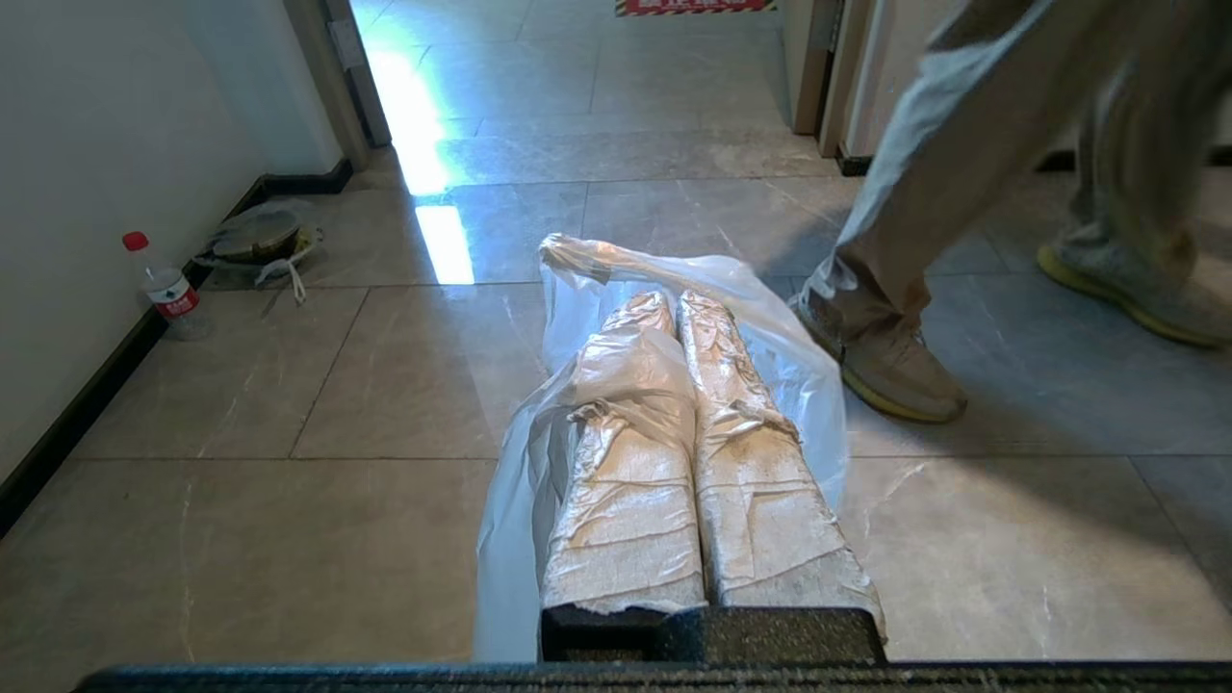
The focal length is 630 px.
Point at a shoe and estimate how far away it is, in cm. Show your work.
Location: (1101, 270)
Endpoints: (1127, 312), (1150, 266)
Apparent size = √((1150 − 1127)² + (312 − 266)²) = 51 px
Actual size ≈ 8.4 cm
Distance = focal length × actual size / apparent size = 630 × 8.4 / 51 = 103.8 cm
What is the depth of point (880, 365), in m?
0.935
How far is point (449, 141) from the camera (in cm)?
167.2
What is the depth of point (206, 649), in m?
0.750
